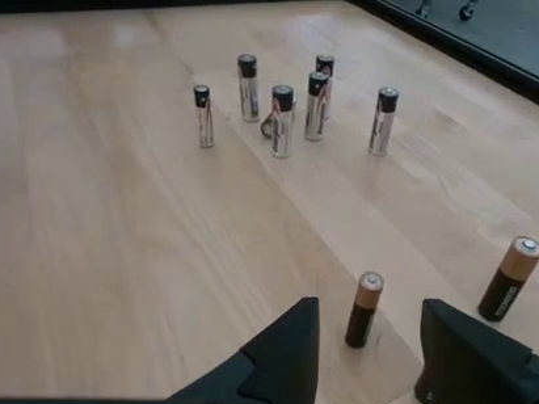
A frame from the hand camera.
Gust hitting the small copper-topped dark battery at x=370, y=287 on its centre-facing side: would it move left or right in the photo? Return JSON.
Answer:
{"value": "right"}
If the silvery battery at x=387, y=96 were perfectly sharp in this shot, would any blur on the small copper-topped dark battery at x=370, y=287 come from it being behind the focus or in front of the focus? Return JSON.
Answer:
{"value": "in front of the focus"}
